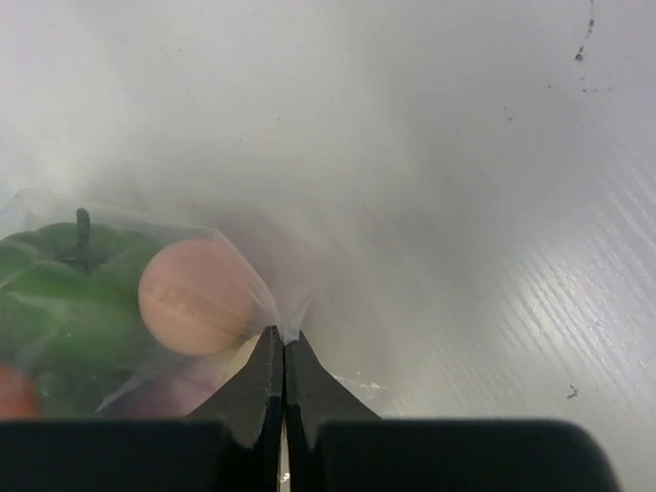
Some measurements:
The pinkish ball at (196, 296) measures 4 centimeters across.
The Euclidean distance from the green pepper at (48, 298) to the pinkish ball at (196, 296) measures 6 centimeters.
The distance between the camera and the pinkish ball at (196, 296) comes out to 18 centimeters.
